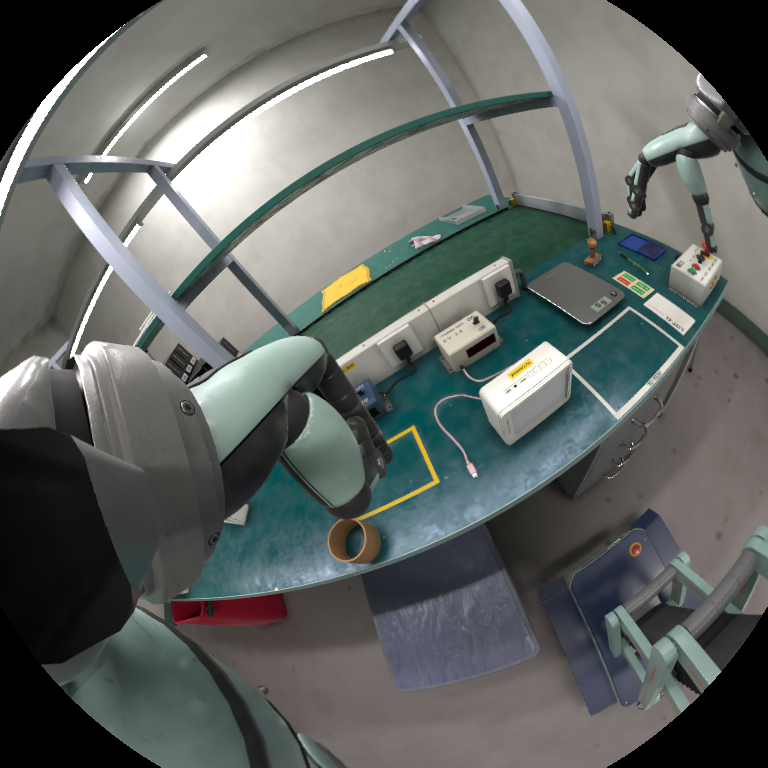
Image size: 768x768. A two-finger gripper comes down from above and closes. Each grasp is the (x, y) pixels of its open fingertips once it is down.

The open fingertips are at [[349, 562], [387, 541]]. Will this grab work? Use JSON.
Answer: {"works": false, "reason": "blocked"}

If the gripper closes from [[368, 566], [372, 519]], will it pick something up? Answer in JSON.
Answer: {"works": true}

